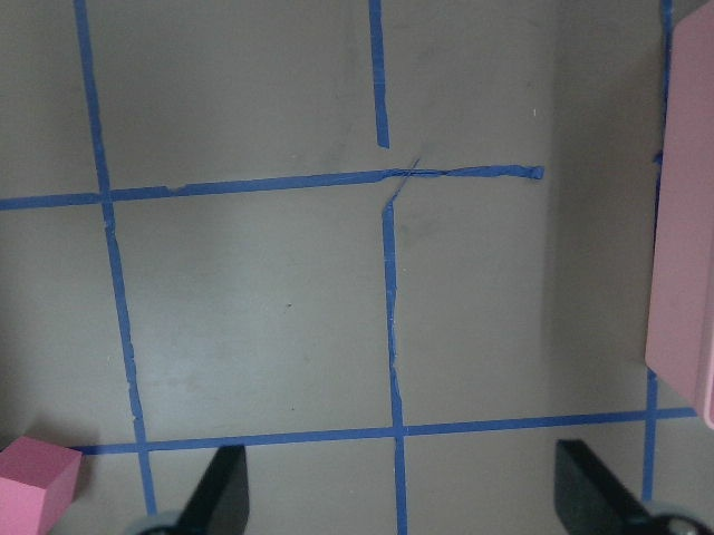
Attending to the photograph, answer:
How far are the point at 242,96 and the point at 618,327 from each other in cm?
39.0

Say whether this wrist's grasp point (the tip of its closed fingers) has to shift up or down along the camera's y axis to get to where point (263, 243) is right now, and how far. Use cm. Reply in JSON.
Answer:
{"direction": "up", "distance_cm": 8.1}

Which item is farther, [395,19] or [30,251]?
[30,251]

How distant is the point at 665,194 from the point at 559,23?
169 millimetres

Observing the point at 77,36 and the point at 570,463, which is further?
the point at 77,36

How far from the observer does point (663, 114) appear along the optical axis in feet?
1.441

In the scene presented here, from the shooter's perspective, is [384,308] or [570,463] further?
[384,308]

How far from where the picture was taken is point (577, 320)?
47.0 centimetres

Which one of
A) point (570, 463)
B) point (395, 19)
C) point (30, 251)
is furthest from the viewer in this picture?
point (30, 251)

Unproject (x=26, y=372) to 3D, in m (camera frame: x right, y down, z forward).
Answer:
(-0.306, 0.095, 0.476)

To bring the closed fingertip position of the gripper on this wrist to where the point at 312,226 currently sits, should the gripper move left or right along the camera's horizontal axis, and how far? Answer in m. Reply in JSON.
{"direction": "left", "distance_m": 0.052}

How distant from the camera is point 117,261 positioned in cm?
45.9

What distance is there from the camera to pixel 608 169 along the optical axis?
447mm

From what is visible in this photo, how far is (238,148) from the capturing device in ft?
1.452

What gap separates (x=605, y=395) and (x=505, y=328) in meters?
0.116

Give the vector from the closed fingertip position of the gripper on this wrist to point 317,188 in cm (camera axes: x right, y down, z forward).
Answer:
(-4.8, -12.8, 28.8)

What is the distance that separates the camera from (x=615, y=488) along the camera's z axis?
11.7cm

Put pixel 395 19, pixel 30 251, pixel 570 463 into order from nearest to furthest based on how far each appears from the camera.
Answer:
pixel 570 463
pixel 395 19
pixel 30 251

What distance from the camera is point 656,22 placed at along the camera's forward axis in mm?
427

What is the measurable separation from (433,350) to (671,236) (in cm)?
22.1

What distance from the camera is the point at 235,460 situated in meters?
0.135

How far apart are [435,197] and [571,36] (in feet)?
0.566

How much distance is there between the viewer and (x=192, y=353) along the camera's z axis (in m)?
0.474

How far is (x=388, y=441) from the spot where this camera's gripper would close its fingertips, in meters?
0.345

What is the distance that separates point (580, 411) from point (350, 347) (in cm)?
22.4

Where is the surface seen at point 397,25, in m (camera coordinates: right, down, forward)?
(0.032, -0.202, 0.426)

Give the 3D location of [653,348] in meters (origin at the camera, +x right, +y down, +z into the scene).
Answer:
(0.261, 0.070, 0.459)
